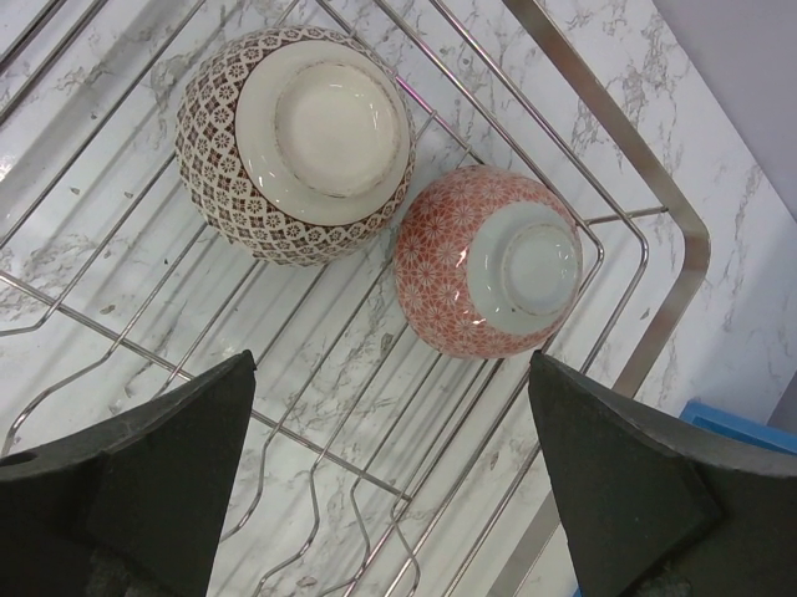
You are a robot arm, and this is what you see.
The red-patterned bowl at pixel (488, 260) has a width of 3.9 inches.
For the red-patterned bowl at pixel (488, 260) versus the dish rack, closer to the camera is the red-patterned bowl.
